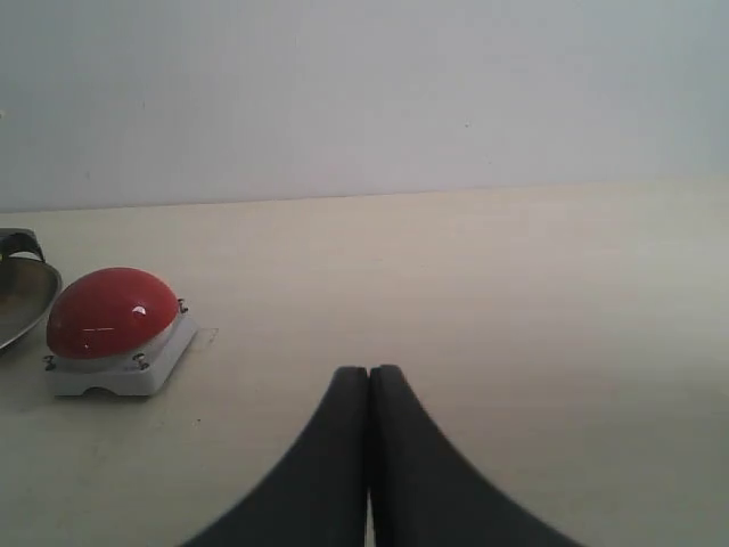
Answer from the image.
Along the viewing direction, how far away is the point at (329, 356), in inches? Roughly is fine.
That's 17 in.
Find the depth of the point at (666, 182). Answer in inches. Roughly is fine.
Around 26 in.
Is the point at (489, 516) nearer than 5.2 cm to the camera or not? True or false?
false
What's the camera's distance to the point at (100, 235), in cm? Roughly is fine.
Somewhere near 64 cm.
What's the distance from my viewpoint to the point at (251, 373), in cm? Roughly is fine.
It's roughly 41 cm from the lens.
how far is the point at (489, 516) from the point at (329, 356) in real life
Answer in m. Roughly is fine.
I'd say 0.37 m.
